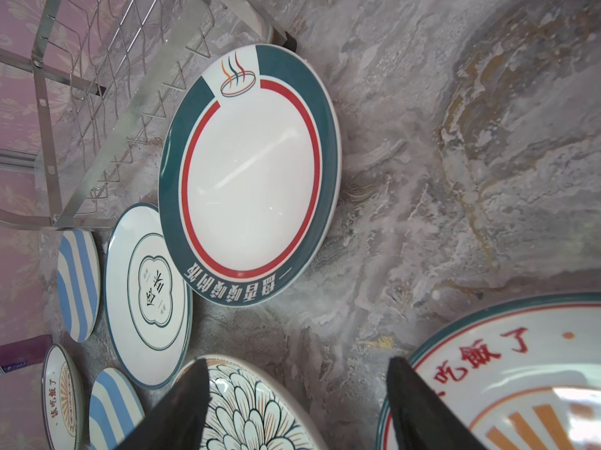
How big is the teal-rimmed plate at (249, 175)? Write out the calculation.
Physical size ≈ 19.7 cm
Opposite edges: (236, 306), (264, 44)
Size in the image = √((264 - 236)² + (306 - 44)²) = 263 px
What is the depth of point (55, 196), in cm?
31.5
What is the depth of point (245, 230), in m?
0.242
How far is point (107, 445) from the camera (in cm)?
39.4
